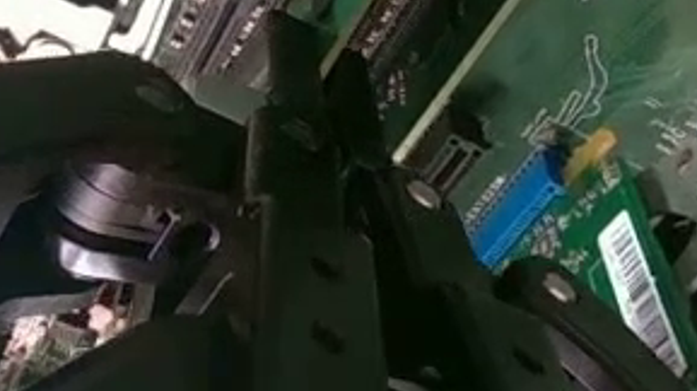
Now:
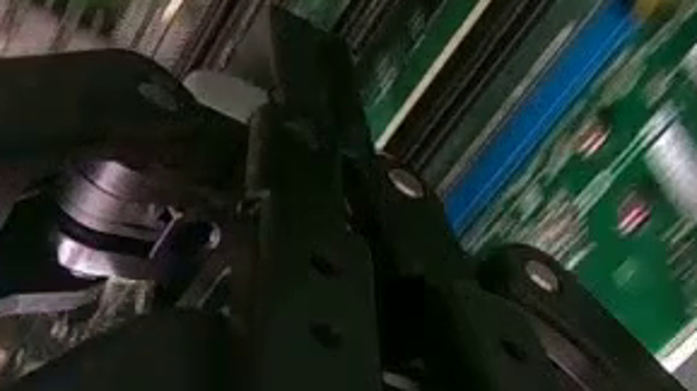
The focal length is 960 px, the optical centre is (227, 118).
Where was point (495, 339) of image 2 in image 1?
on the gripper
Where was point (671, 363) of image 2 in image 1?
out of view
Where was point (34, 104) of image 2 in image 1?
on the gripper
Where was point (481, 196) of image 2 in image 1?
hidden
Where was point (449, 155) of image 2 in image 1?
hidden
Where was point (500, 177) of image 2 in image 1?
hidden
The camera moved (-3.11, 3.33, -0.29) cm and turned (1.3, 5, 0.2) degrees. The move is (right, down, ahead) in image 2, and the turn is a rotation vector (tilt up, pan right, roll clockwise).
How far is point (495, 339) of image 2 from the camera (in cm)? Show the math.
In image 1: it moves with the camera, so can't triangulate
Depth ≈ 9.5 cm
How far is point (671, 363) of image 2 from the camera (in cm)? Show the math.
In image 1: out of view, so can't triangulate
Depth ≈ 14.2 cm
